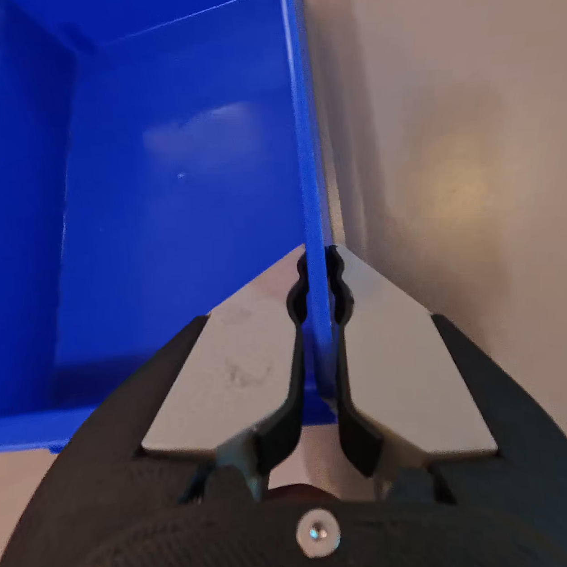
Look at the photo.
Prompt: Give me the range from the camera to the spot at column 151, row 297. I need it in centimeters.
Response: That's 23.1 centimeters.

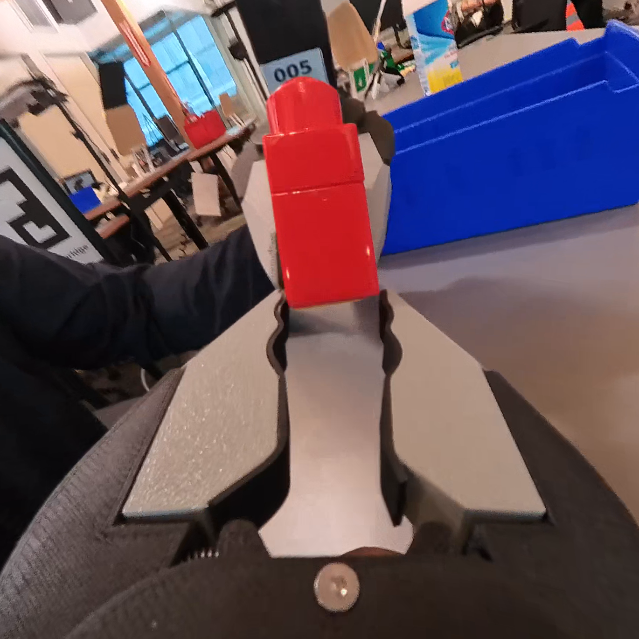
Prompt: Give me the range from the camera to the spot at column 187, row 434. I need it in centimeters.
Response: That's 7.7 centimeters.

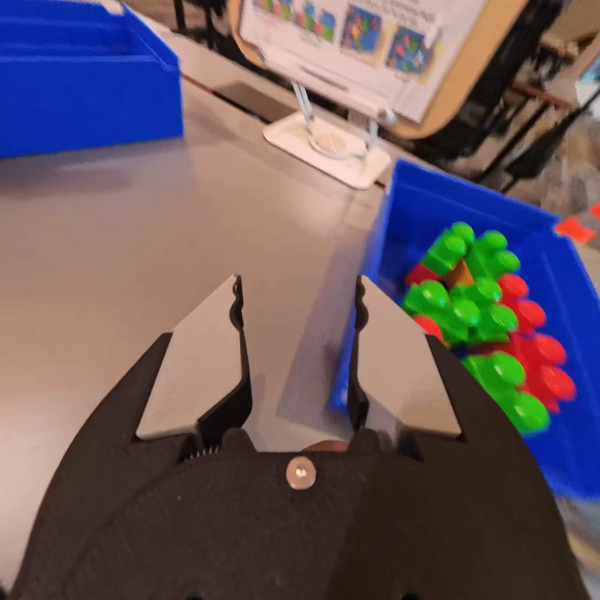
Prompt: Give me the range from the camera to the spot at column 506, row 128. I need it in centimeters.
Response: That's 302.1 centimeters.

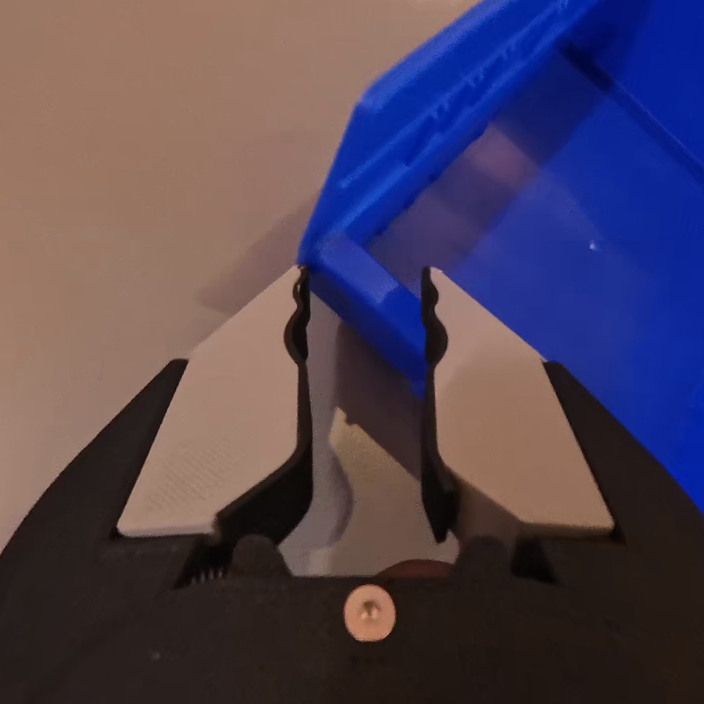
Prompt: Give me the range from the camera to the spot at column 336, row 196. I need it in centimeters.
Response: That's 12.1 centimeters.

